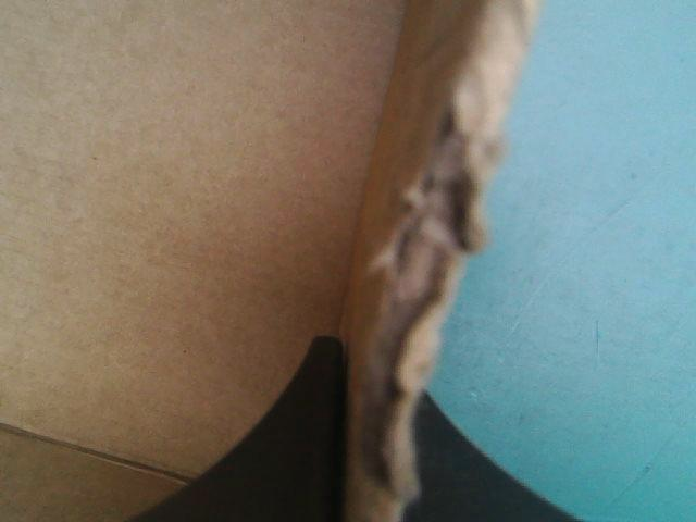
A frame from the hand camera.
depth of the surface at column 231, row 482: 67 mm
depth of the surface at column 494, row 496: 65 mm
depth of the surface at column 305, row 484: 66 mm
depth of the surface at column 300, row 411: 86 mm
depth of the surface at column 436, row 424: 84 mm
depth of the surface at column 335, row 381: 98 mm
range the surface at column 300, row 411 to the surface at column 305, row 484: 20 mm
